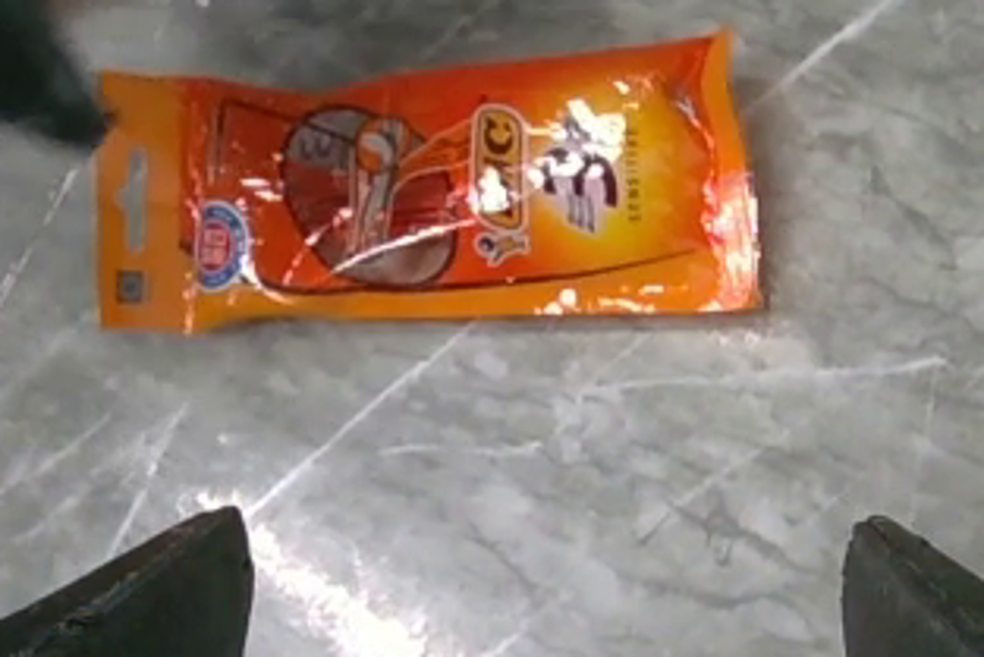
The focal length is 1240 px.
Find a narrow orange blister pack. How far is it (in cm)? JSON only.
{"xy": [567, 183], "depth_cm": 31.8}
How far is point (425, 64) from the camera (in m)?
0.358
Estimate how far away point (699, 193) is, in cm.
31.3
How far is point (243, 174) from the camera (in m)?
0.339
